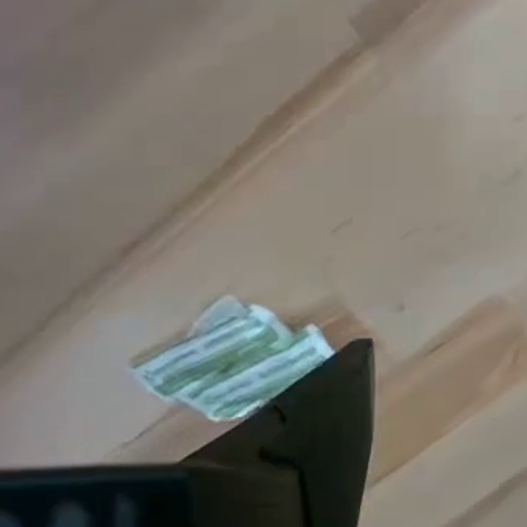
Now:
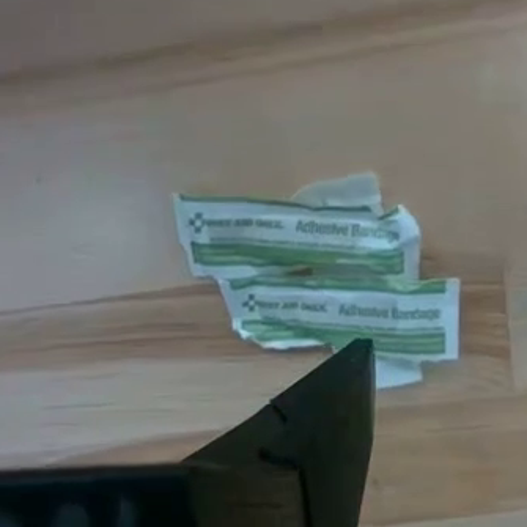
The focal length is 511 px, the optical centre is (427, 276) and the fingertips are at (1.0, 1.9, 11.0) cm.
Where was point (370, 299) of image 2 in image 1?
[272, 362]
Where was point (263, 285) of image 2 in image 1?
[209, 387]
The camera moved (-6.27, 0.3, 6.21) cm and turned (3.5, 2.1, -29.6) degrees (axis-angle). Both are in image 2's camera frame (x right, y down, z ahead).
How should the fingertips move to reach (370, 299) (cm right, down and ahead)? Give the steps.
Same point in image 1: (272, 362)
Lens distortion: small
Without the rotation = (272, 362) rotated by (-3.5, -2.1, 29.6) degrees = (220, 300)
Disparity in x = 220 - 370 = -150 px
Pixels from centre = 220 - 427 = -207 px
Depth = (focal length × move right - pixels from centre × move ahead) / disparity = (511 × (-6.27) - (-207) × 6.21) / (-150) = (-3203.97 - (-1285.47)) / (-150) = -1918.5 / (-150) = 12.8 cm
Right of the camera = (x - centre x) × depth / focal length = (370 - 427) × 12.8 / 511 = -1.4 cm
Down from the camera = (y - centre y) × depth / focal length = (299 - 276) × 12.8 / 511 = 0.6 cm
Offset = (right, down, depth) - fingertips = (-1.4, 0.6, 12.8) - (1.0, 1.9, 11.0) = (-2.4, -1.3, 1.8) cm
Between the fingers? no
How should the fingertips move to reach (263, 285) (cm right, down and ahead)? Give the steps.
Same point in image 1: (209, 387)
Lens distortion: small
Without the rotation = (209, 387) rotated by (-3.5, -2.1, 29.6) degrees = (150, 290)
Disparity in x = 150 - 263 = -113 px
Pixels from centre = 150 - 427 = -277 px
Depth = (focal length × move right - pixels from centre × move ahead) / disparity = (511 × (-6.27) - (-277) × 6.21) / (-113) = (-3203.97 - (-1720.17)) / (-113) = -1483.8 / (-113) = 13.1 cm
Right of the camera = (x - centre x) × depth / focal length = (263 - 427) × 13.1 / 511 = -4.2 cm
Down from the camera = (y - centre y) × depth / focal length = (285 - 276) × 13.1 / 511 = 0.2 cm
Offset = (right, down, depth) - fingertips = (-4.2, 0.2, 13.1) - (1.0, 1.9, 11.0) = (-5.2, -1.7, 2.1) cm
Between the fingers? no
